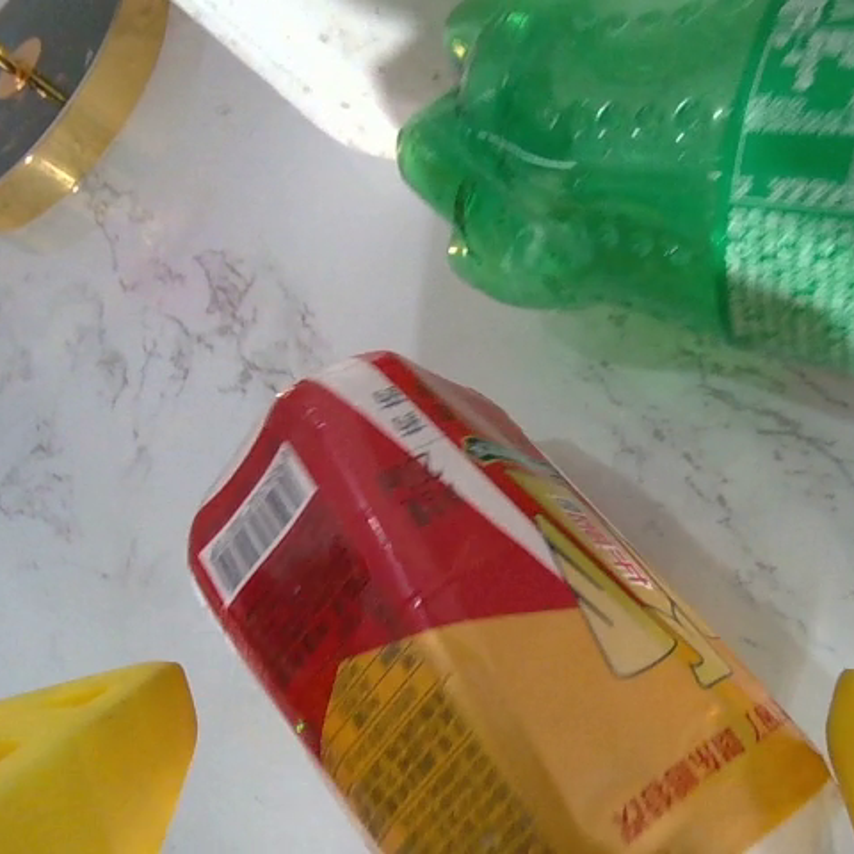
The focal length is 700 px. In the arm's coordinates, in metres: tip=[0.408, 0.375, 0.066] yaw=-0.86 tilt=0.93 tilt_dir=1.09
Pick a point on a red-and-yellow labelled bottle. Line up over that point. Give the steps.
Red-and-yellow labelled bottle: pixel (454, 659)
Going straight down, the gripper lands at: (511, 703)
Offset right in the picture ≈ 0.000 m
Offset up in the picture ≈ 0.004 m
Picture right, in the arm's axes = (cos(yaw), sin(yaw)) = (cos(-0.86), sin(-0.86)) = (0.652, -0.758)
Picture up, in the arm's axes = (-sin(yaw), cos(yaw)) = (0.758, 0.652)
Move = offset right × picture right + offset up × picture up = 0.000 × (0.652, -0.758) + 0.004 × (0.758, 0.652) = (0.003, 0.003) m
Goal = tip + move = (0.408, 0.375) + (0.003, 0.003) = (0.411, 0.378) m
Length of the move = √(0.003² + 0.003²) = 0.004 m
Lined up before moving (within 0.02 m)? 0.004 < 0.02, so yes
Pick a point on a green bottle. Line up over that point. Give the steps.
Green bottle: pixel (792, 178)
Going straight down, the gripper lands at: (511, 703)
Offset right in the picture ≈ 0.046 m
Offset up in the picture ≈ 0.063 m
Picture right, in the arm's axes = (cos(yaw), sin(yaw)) = (cos(-0.86), sin(-0.86)) = (0.652, -0.758)
Picture up, in the arm's axes = (-sin(yaw), cos(yaw)) = (0.758, 0.652)
Move = offset right × picture right + offset up × picture up = 0.046 × (0.652, -0.758) + 0.063 × (0.758, 0.652) = (0.078, 0.006) m
Goal = tip + move = (0.408, 0.375) + (0.078, 0.006) = (0.486, 0.381) m
Length of the move = √(0.078² + 0.006²) = 0.078 m
Lined up before moving (within 0.02 m)? 0.078 ≥ 0.02, so no
